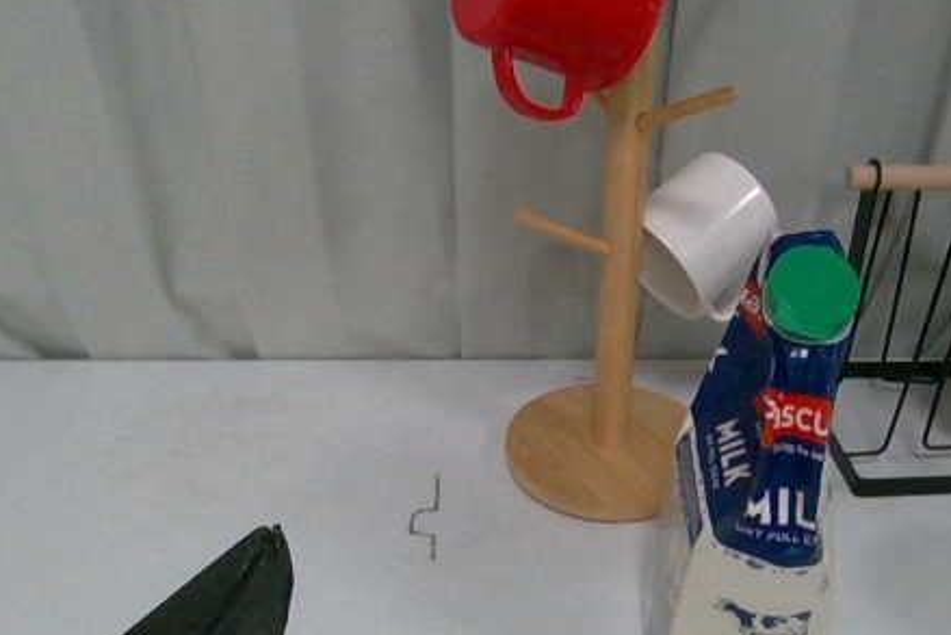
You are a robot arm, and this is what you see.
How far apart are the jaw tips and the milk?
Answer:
8.1 inches
